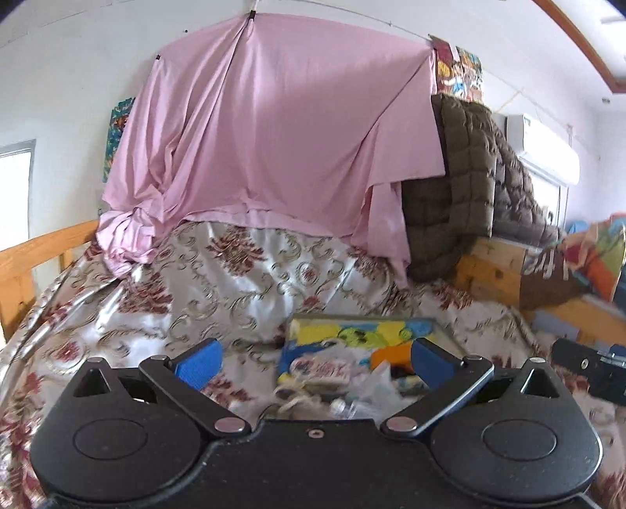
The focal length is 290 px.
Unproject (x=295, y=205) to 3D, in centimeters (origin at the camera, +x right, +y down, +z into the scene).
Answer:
(-8.0, -24.4, 108.2)

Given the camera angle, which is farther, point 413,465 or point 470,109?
point 470,109

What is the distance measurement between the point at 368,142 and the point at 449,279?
62.2cm

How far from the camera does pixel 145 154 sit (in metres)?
0.940

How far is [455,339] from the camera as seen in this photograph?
1.911 feet

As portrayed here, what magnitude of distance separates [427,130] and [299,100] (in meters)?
0.530

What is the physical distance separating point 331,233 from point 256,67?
0.763m

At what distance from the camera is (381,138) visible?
963 mm

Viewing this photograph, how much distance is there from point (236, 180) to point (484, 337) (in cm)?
93.4

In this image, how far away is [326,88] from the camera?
41.60 inches

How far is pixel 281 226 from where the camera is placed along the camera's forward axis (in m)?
0.860

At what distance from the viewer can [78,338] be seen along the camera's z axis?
307 millimetres

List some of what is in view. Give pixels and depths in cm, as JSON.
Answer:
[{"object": "shallow tray", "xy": [437, 329], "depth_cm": 64.6}, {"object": "bed", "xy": [129, 313], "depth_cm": 46.8}]

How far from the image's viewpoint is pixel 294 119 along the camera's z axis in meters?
1.047

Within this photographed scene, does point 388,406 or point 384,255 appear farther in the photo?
point 384,255

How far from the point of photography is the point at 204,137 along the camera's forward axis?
969 millimetres

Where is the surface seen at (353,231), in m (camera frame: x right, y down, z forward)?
(0.135, -0.148, 1.085)
